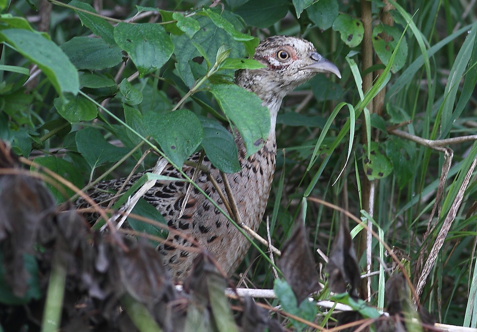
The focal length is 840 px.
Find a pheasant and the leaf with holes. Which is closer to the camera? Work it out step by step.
Pheasant: at (243, 182), depth ≈ 69.8 cm
Leaf with holes: at (245, 114), depth ≈ 56.0 cm
Comparison: 56.0 < 69.8
Closer to the camera: leaf with holes
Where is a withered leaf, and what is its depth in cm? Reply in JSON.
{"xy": [299, 264], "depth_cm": 48.0}
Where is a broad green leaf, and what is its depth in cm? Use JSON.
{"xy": [207, 45], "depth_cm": 62.7}
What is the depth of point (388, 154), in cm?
75.0
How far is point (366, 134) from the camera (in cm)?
76.6
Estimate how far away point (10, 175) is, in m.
0.44
